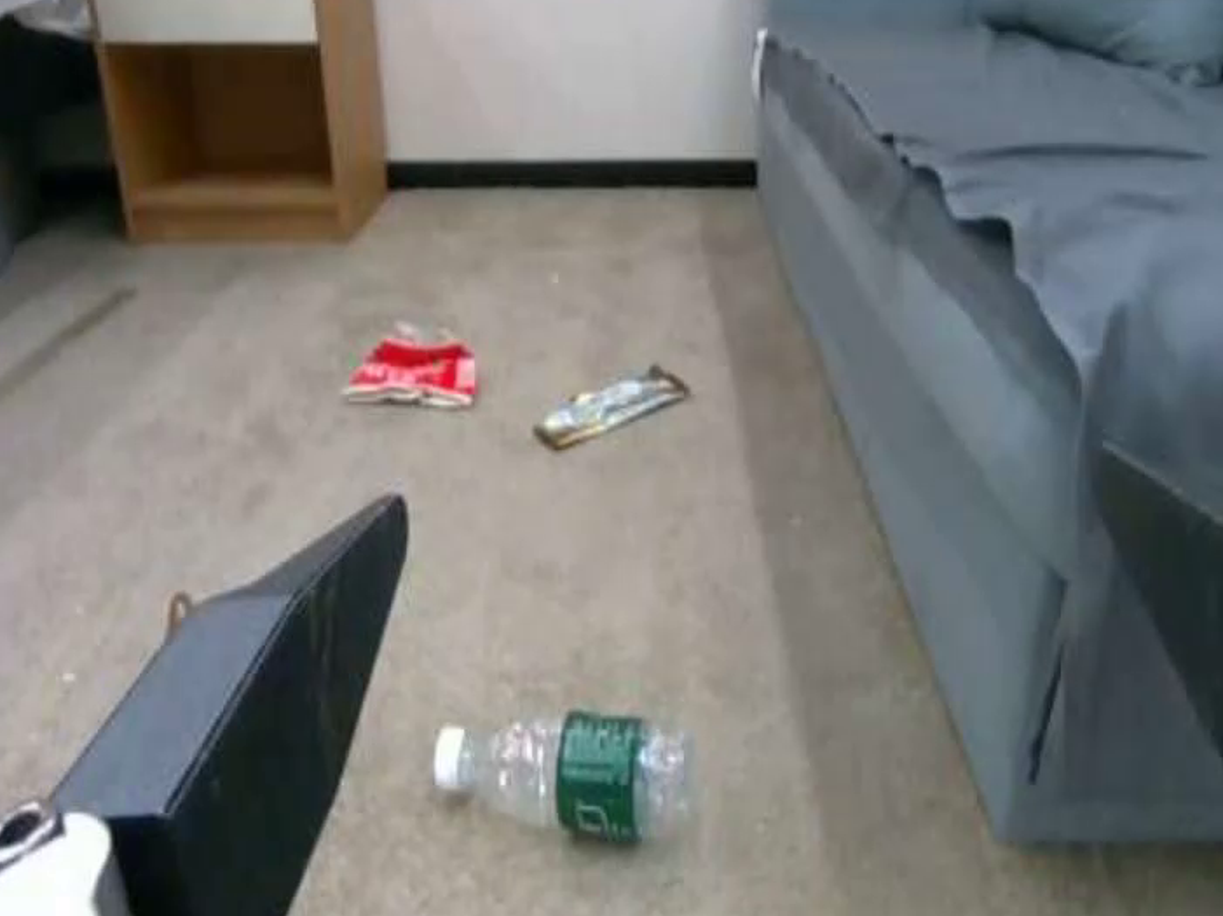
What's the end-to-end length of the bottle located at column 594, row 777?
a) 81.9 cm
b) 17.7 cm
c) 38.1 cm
b)
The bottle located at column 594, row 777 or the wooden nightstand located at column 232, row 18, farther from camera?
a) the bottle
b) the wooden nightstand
b)
